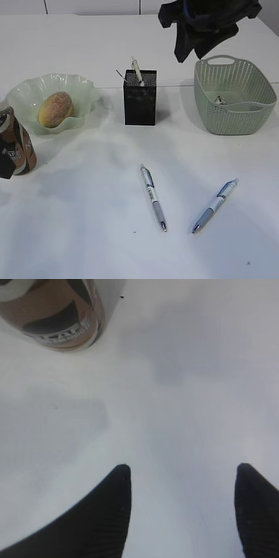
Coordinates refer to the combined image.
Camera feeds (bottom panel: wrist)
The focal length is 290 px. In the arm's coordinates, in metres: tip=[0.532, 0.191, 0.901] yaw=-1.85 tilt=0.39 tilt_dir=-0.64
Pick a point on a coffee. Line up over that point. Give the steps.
Coffee: at (53, 314)
Spot straight below the gripper: (160, 445)
Error right in the picture ≈ -0.062 m
Error up in the picture ≈ 0.079 m
Picture right, in the arm's axes = (cos(yaw), sin(yaw)) = (cos(-1.85), sin(-1.85)) = (-0.276, -0.961)
Picture up, in the arm's axes = (-sin(yaw), cos(yaw)) = (0.961, -0.276)
Move = error right × picture right + error up × picture up = -0.062 × (-0.276, -0.961) + 0.079 × (0.961, -0.276) = (0.093, 0.038) m
Goal = tip + move = (0.532, 0.191) + (0.093, 0.038) = (0.625, 0.229) m
Length of the move = √(0.093² + 0.038²) = 0.100 m
Already lined up (within 0.02 m)? 0.100 ≥ 0.02, so no
